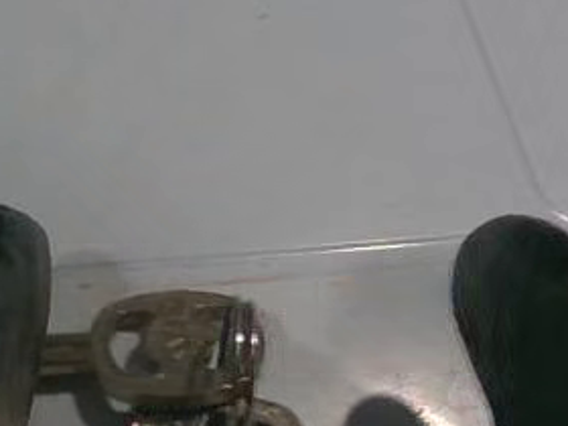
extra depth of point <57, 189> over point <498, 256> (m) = 0.035
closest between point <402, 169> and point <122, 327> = point <122, 327>
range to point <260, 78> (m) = 0.162
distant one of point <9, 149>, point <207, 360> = point <9, 149>
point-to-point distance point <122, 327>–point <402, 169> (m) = 0.061
